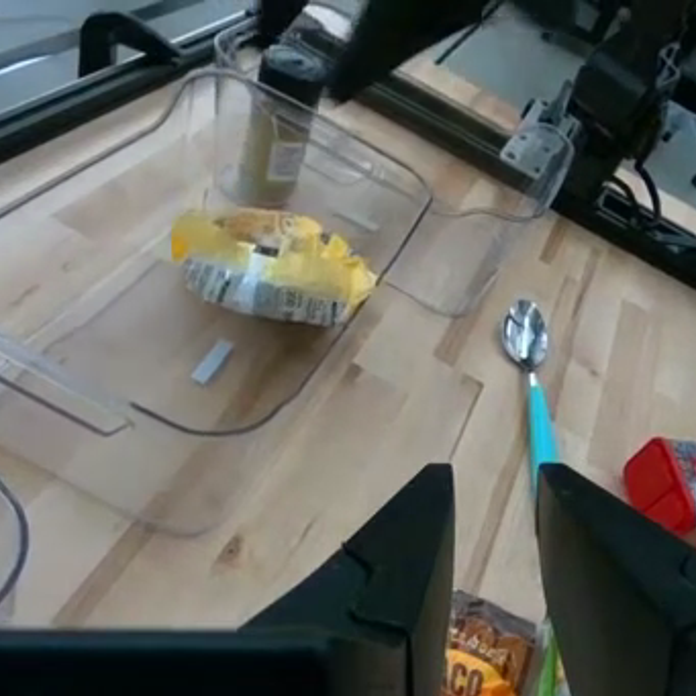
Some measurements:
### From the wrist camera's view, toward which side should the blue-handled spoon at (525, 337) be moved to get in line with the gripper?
left

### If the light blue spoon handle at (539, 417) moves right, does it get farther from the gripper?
yes

